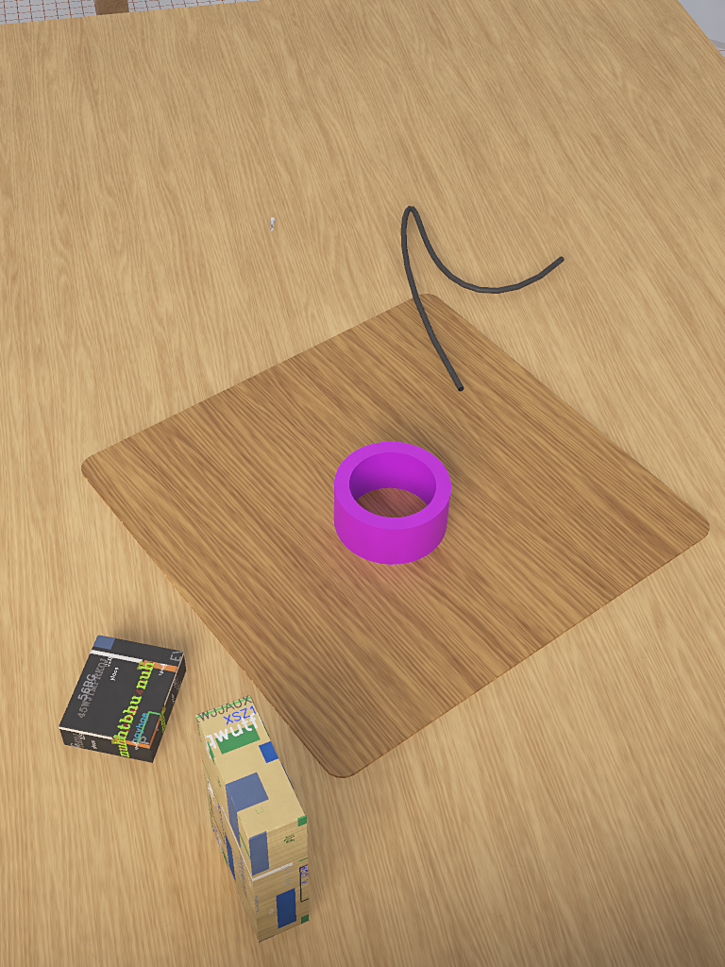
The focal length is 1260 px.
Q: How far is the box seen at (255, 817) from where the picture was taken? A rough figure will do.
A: Roughly 77 cm from the viewpoint.
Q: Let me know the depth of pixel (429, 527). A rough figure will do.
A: It's about 108 cm away.
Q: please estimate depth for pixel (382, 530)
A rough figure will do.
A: Estimated at 106 cm.
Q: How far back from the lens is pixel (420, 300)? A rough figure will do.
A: 133 cm, roughly.
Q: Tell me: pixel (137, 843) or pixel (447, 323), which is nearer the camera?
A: I'd say pixel (137, 843).
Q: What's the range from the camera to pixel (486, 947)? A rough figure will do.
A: 88 cm, roughly.
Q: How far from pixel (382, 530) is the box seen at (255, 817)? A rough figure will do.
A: About 35 cm.
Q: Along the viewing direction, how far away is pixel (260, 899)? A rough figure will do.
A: It's about 83 cm away.
